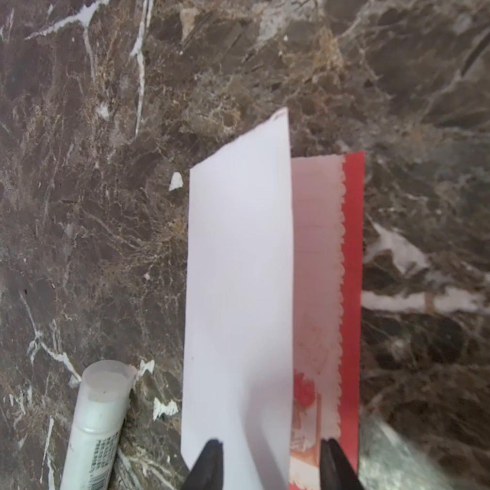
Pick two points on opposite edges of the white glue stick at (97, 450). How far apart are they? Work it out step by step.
True size ~ 2.5 cm
Edges: (68, 443), (115, 455)
Apparent size = sqrt((115 - 68)**2 + (455 - 443)**2) = 49 px
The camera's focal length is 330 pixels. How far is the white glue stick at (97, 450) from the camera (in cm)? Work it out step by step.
Depth = focal length * true size / apparent size = 330 * 2.5 / 49 = 16.8 cm
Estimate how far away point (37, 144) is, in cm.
25.6
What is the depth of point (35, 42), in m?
0.26
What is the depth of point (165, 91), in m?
0.17
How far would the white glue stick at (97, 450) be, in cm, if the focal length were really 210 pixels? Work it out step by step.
Depth = focal length * true size / apparent size = 210 * 2.5 / 49 = 10.7 cm
